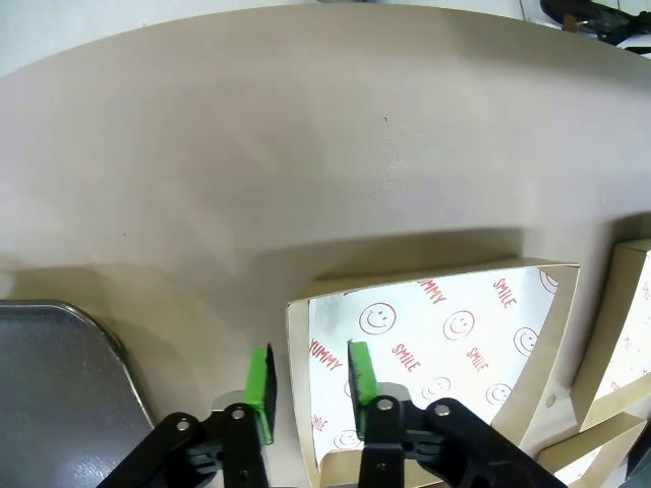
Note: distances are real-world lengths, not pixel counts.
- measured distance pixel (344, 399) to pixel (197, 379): 8.1 centimetres
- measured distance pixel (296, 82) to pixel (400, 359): 14.5 centimetres
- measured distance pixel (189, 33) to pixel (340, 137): 7.6 centimetres
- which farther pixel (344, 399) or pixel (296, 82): Pixel (344, 399)
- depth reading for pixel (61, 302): 15.2 centimetres
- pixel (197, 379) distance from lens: 18.2 centimetres
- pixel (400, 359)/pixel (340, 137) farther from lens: Pixel (400, 359)
